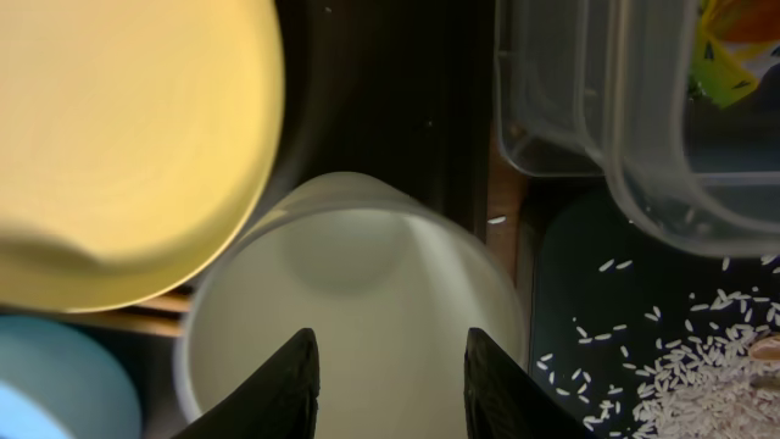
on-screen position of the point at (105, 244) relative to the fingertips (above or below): above
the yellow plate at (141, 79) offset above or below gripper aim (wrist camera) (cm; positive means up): 6
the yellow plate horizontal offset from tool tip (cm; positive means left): 9
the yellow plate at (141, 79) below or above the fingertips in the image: above
